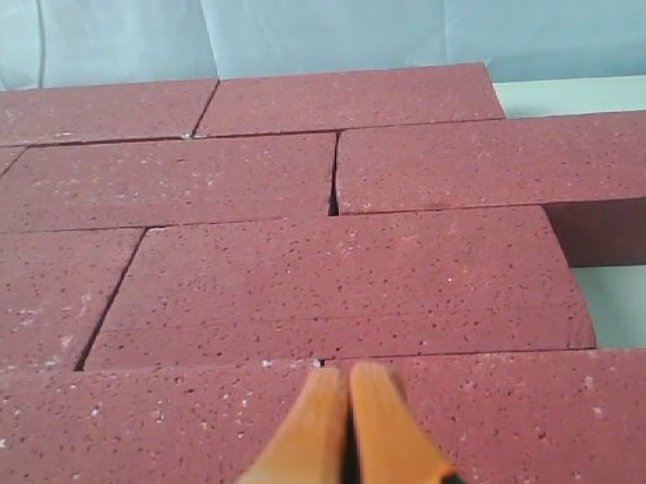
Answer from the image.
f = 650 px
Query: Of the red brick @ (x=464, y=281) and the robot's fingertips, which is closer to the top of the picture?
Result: the red brick @ (x=464, y=281)
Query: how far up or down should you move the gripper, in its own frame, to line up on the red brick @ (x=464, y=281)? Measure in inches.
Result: down 2.5in
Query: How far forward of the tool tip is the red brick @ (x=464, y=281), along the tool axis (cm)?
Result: 20.1cm
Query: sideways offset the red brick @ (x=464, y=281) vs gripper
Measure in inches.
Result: right 2.3in
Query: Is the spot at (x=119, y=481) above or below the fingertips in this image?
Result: below
